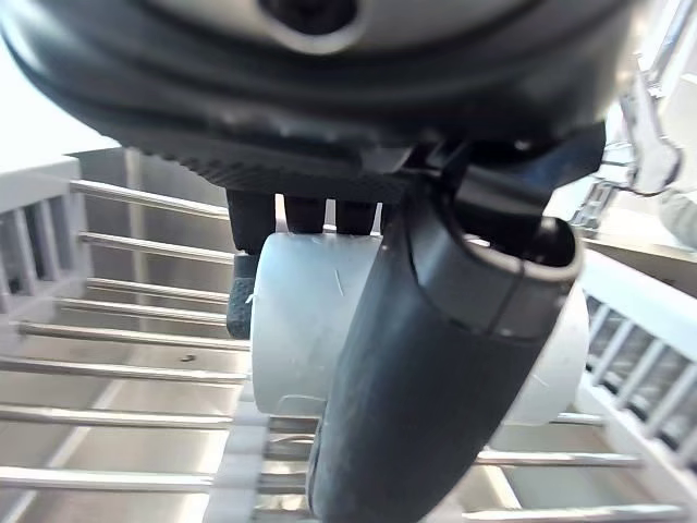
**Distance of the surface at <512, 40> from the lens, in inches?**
about 1.7 in

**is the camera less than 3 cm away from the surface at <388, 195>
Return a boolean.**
false

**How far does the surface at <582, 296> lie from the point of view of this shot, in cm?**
about 10.7 cm

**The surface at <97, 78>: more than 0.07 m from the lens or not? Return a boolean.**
false

